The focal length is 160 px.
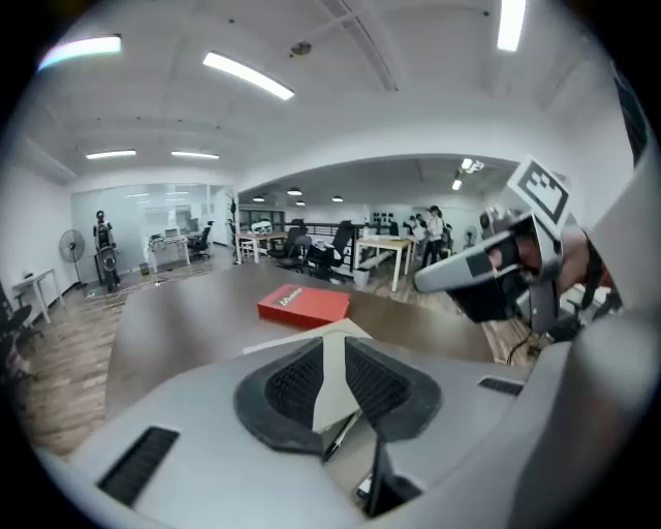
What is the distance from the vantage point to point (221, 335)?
32.7 centimetres

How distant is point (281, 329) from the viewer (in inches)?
15.08

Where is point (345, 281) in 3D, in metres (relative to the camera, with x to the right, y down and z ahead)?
(0.255, 0.314, 2.696)

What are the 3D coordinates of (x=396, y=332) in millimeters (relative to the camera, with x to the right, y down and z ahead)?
(176, 186, 384)

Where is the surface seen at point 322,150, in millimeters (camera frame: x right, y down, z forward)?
(-155, -2173, 2599)

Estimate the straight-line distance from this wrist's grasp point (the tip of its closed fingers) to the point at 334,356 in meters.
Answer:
0.173

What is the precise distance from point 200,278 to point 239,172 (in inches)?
214.98

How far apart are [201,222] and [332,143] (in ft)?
14.546

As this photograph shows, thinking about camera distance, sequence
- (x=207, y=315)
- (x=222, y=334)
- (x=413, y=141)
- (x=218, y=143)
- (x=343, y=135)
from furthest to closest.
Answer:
(x=218, y=143), (x=343, y=135), (x=413, y=141), (x=207, y=315), (x=222, y=334)

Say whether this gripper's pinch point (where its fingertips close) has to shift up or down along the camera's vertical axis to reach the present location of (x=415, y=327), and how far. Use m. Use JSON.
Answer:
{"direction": "down", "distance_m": 0.130}

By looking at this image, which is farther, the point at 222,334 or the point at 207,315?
the point at 207,315

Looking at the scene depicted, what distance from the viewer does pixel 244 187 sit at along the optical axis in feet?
14.154

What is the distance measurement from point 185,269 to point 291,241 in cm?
282.6

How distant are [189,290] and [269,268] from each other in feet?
1.452

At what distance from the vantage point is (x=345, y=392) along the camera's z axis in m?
0.181

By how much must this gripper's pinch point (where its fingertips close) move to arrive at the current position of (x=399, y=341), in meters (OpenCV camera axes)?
(0.163, 0.142, 0.239)

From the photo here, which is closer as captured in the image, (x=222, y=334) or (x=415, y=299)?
(x=222, y=334)

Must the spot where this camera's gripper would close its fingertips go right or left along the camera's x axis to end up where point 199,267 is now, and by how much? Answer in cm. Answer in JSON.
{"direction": "left", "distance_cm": 320.8}

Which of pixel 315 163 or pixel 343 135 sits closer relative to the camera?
pixel 343 135

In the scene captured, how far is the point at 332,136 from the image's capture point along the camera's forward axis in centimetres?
242.2

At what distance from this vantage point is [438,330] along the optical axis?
376mm

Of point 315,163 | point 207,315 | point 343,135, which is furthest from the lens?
point 315,163

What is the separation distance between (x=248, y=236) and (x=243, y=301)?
2816 mm

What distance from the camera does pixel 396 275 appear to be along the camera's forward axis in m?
2.318

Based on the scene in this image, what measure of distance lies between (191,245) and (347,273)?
430.8cm

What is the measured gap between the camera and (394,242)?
2.516 meters

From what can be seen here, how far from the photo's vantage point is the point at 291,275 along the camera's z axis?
0.788 meters
